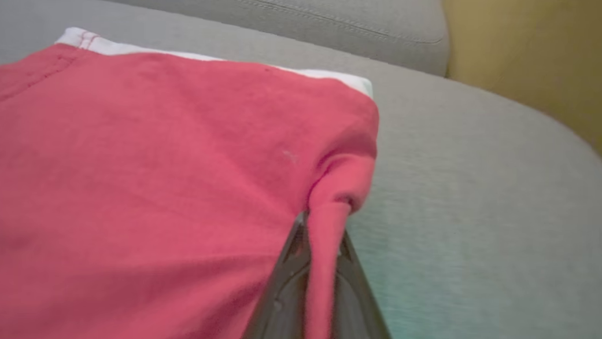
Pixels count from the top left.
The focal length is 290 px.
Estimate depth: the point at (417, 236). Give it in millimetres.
156 mm.
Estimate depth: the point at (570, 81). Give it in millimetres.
342 mm.
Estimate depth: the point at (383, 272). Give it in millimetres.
139 mm.
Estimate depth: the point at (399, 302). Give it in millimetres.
131 mm.
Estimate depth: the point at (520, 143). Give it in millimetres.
246 mm.
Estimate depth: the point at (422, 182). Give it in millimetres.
184 mm.
